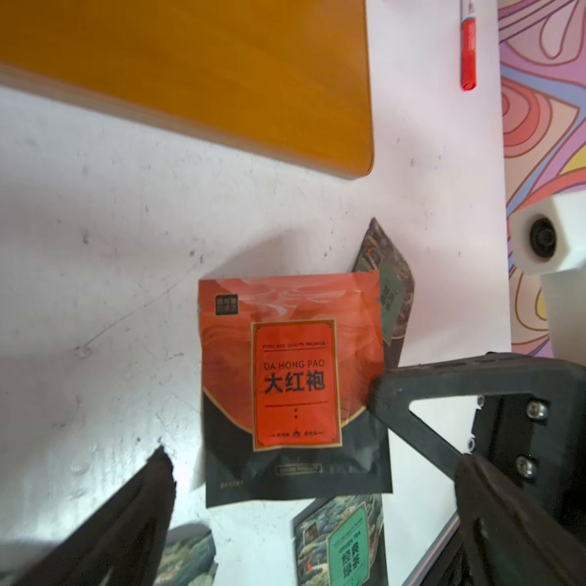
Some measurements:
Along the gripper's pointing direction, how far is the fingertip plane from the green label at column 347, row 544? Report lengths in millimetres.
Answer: 50
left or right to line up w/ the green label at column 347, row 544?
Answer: right
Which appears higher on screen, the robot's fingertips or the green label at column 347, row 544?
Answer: the robot's fingertips
